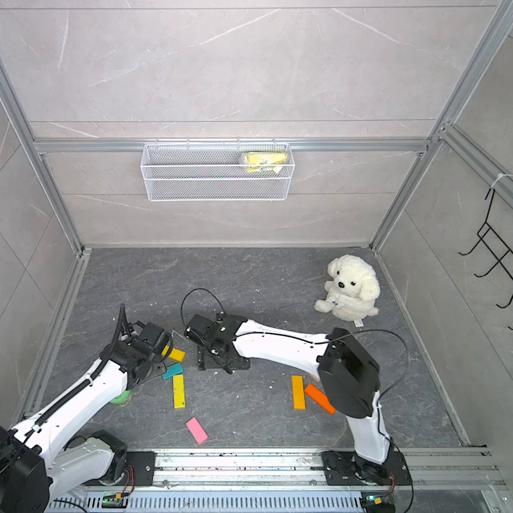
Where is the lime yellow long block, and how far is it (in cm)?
(178, 388), 87.5 cm
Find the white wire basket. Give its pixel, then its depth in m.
(239, 172), 0.911 m
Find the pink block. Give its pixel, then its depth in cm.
(201, 436), 79.3 cm
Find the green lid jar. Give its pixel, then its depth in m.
(125, 396), 0.829 m
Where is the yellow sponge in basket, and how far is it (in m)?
(256, 161), 0.866 m
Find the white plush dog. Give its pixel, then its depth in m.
(353, 293), 0.915 m
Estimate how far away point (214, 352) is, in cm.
64.0
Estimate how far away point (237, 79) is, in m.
0.81
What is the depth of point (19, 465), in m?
0.39
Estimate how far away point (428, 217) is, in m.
0.98
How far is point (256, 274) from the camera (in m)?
1.15
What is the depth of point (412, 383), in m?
0.89
